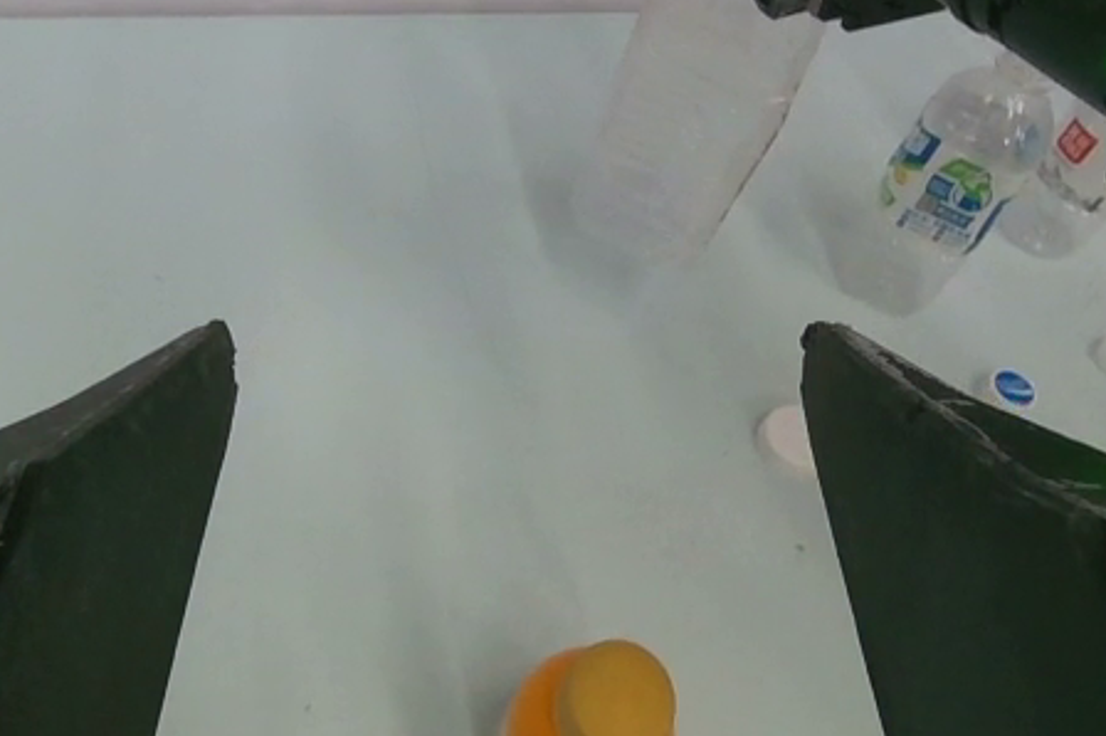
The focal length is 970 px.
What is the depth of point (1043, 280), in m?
0.66
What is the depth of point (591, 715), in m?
0.32
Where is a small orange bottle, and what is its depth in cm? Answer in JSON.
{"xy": [588, 727], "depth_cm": 32.2}
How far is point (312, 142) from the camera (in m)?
0.64
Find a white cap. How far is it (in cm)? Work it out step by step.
Position in the image: (781, 433)
Edge pixels: (776, 407), (789, 468)
Apparent size = sqrt((789 - 776)^2 + (468 - 407)^2) = 62 px
Physical size ≈ 3.5 cm
Distance from the camera = focal length * physical size / apparent size = 970 * 3.5 / 62 = 54.8 cm
